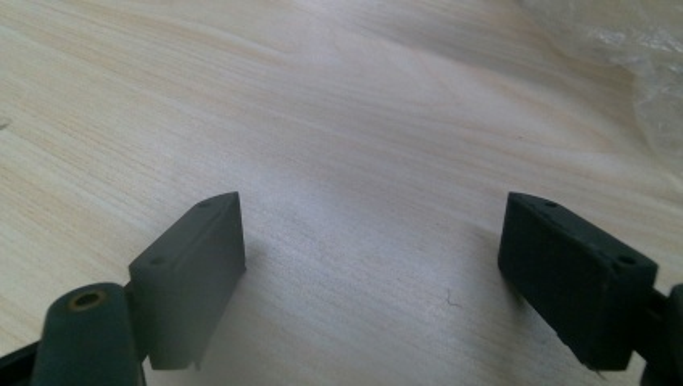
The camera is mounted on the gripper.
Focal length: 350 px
**How much more remote from the camera is pixel <94, 190> than pixel <556, 364>? Say it as you would aloud.**
one inch

**How far is pixel <548, 145> located from pixel <284, 124>? Say it as you would aloud.**
four inches

**Where along the depth axis is pixel <548, 145>, counting from the camera? Say it as you would aloud.**
five inches

**Give an estimate of the distance between pixel <139, 95> and pixel <556, 364>. Say it as you would aloud.**
seven inches

**Depth to pixel <284, 124>, please. Say it as you would aloud.**
five inches

**How far off is pixel <139, 95> from whoever took this picture? Say it as you would aloud.**
six inches

